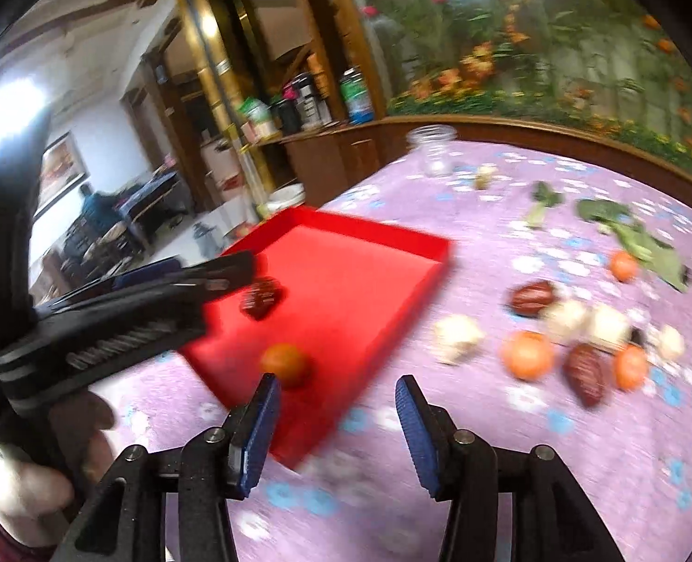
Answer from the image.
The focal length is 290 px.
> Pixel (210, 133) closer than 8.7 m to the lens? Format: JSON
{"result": true}
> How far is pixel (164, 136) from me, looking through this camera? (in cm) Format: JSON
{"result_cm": 339.9}
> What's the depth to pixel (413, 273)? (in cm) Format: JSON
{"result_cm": 27.7}
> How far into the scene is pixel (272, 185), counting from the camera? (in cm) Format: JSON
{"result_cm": 210.1}
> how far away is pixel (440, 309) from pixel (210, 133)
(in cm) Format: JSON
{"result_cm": 516.5}
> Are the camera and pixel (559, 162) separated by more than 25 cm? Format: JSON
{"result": true}
